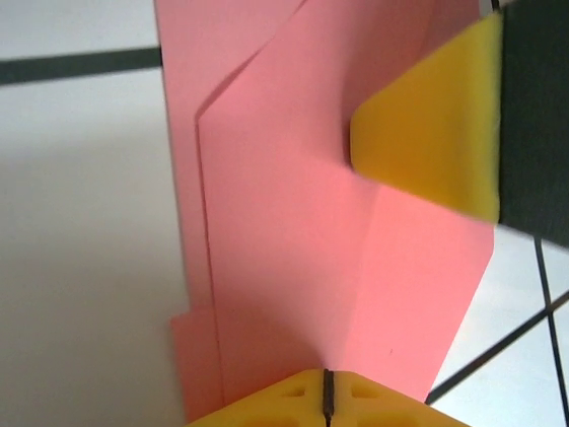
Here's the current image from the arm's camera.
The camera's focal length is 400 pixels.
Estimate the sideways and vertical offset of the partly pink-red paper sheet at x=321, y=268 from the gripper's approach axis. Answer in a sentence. The alignment correction needed for the partly pink-red paper sheet at x=321, y=268 in gripper coordinates is 0.2 centimeters to the left and 2.5 centimeters up.
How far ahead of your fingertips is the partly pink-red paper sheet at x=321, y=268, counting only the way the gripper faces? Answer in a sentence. Counting only the direction the gripper points, the partly pink-red paper sheet at x=321, y=268 is ahead of the jaw tips by 1.5 centimeters.
